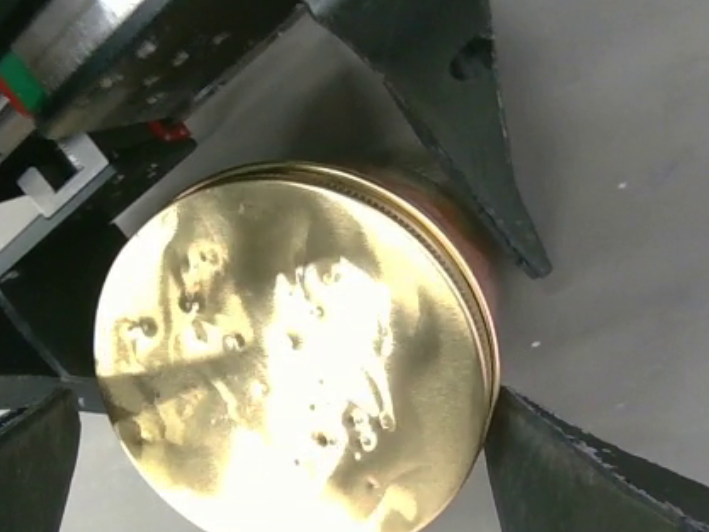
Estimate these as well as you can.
Find the distance between the spot at (160, 250) and the spot at (230, 493). Use mm. Answer in JSON.
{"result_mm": 53}
What's the camera-distance offset of the spot at (70, 303) beyond the spot at (194, 36), in mm? Answer in JSON.
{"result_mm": 63}
Which is nearer in depth, the spot at (99, 203) or the spot at (160, 250)? Answer in JSON.
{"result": "spot at (160, 250)"}
